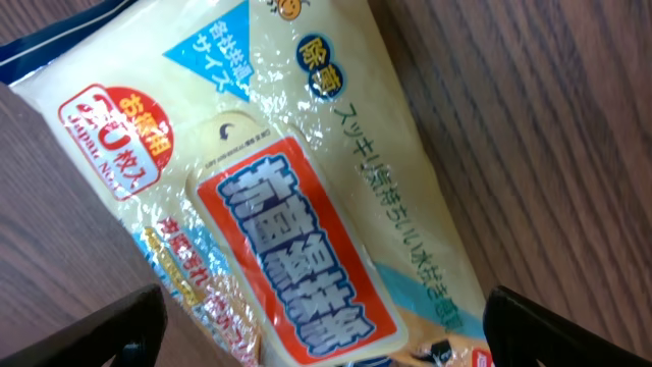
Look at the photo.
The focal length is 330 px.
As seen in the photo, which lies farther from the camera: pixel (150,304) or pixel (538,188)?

Pixel (538,188) is further away.

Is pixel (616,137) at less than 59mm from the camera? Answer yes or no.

no

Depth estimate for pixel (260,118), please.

It's about 104mm away.

